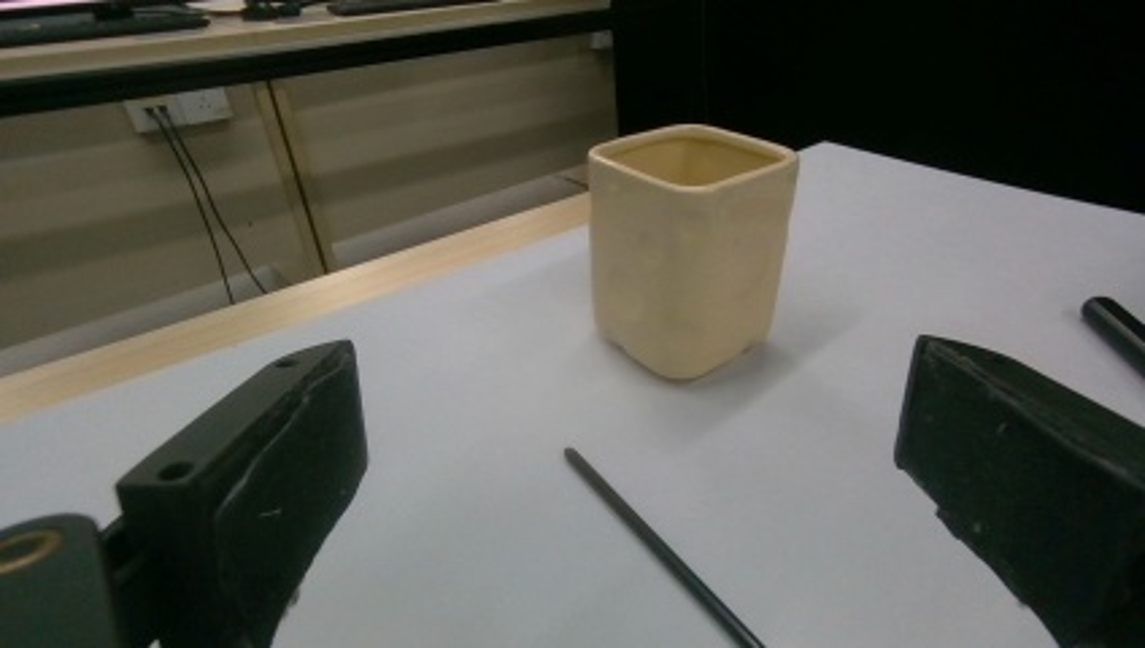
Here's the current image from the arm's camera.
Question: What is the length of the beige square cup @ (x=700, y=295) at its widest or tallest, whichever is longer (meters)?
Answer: From one end to the other, the beige square cup @ (x=700, y=295) is roughly 0.137 m.

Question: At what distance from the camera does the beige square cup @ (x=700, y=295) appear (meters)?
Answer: Along the camera's viewing axis, the beige square cup @ (x=700, y=295) is 0.271 m out.

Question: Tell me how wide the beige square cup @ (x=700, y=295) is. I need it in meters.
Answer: The width across the beige square cup @ (x=700, y=295) works out to 0.096 m.

